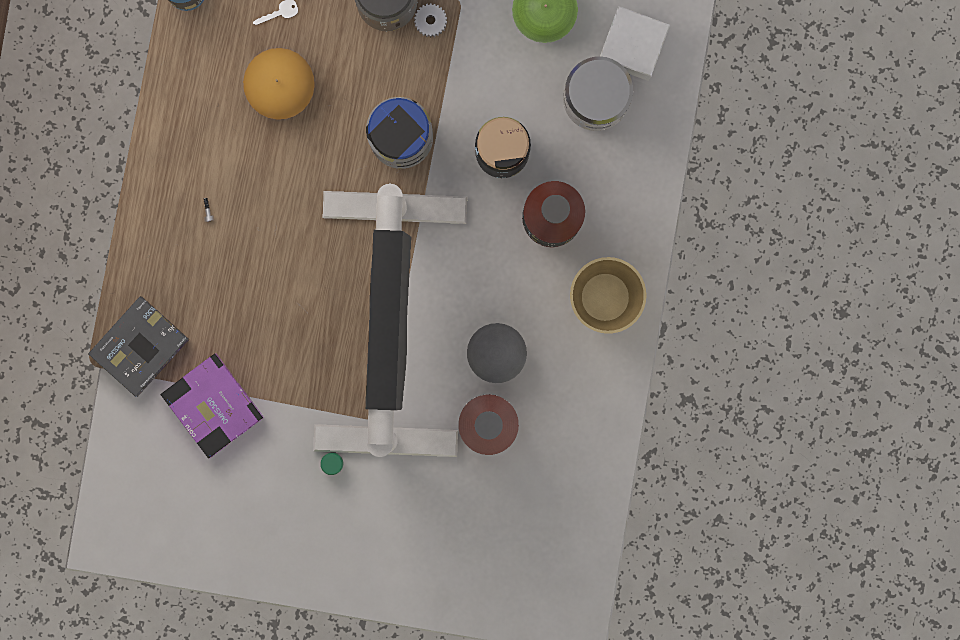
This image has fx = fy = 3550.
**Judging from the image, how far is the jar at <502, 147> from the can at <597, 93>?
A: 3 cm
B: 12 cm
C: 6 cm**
B

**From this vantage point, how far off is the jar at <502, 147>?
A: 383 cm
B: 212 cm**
A

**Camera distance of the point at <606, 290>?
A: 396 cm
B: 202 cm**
A

